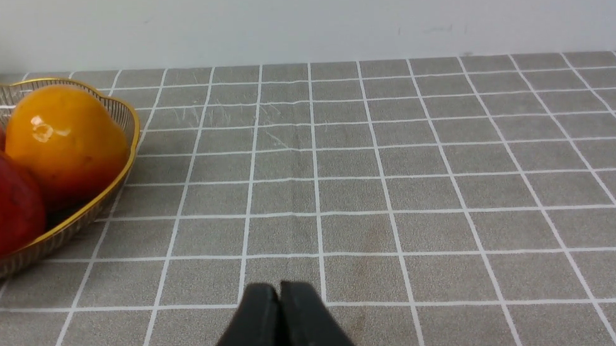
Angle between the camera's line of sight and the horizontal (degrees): 36
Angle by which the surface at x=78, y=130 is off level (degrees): 54
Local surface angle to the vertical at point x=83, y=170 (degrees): 8
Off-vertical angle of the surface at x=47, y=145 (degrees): 35
